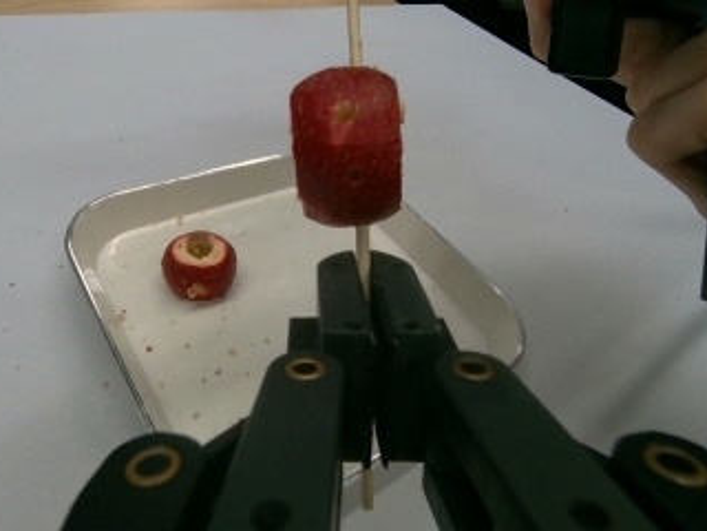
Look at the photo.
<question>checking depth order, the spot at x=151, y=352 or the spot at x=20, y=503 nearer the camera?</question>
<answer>The spot at x=20, y=503.</answer>
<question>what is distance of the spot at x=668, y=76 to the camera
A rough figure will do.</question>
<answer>About 121 millimetres.</answer>
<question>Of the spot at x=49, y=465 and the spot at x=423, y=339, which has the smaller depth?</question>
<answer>The spot at x=423, y=339.</answer>
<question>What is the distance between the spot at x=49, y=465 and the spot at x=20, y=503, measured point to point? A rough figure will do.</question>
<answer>About 12 millimetres.</answer>
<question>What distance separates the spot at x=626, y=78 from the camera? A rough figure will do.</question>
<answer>About 139 millimetres.</answer>
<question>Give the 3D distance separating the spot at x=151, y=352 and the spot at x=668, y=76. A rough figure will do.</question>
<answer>About 174 millimetres.</answer>
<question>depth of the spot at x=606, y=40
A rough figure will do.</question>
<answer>About 129 millimetres.</answer>
